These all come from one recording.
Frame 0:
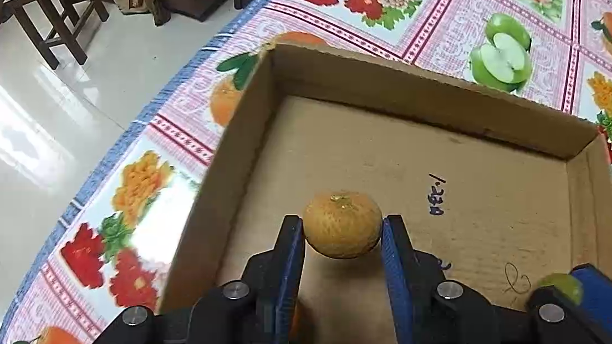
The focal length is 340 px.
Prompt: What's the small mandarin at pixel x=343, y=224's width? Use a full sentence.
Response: For the small mandarin at pixel x=343, y=224, the width is 2.8 centimeters.

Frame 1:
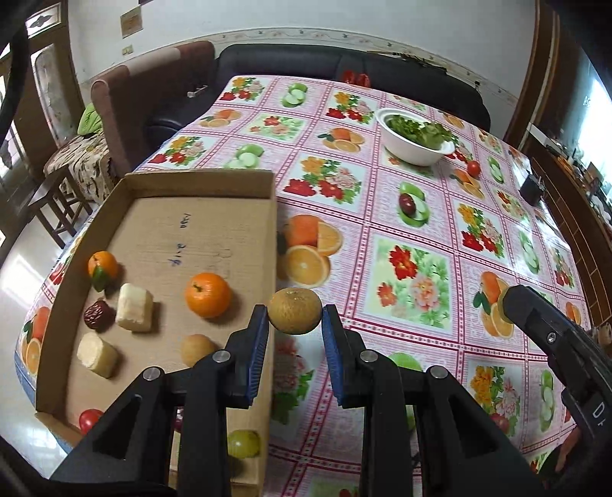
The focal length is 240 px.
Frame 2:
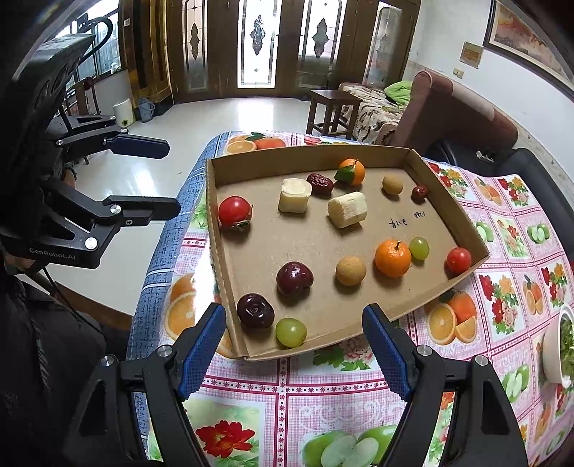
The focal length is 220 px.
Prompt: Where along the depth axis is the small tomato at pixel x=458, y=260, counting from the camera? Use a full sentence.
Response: The distance from the camera to the small tomato at pixel x=458, y=260 is 20.1 centimeters.

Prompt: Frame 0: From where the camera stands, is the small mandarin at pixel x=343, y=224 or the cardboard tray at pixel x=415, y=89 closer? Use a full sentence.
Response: Comparing the small mandarin at pixel x=343, y=224 with the cardboard tray at pixel x=415, y=89, the nearer to the camera is the small mandarin.

